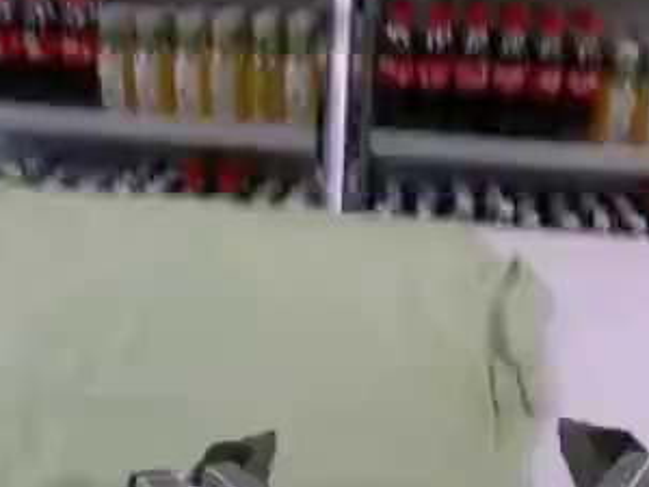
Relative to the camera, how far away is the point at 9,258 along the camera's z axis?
1.559 ft

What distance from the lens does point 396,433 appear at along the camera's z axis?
0.326 m

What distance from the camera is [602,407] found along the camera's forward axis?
33.6 centimetres

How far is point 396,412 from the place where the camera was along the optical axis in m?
0.341

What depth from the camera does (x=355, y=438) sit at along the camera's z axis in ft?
1.065

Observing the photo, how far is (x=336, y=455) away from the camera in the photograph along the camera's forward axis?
31.4cm

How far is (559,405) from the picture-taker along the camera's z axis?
0.340 meters
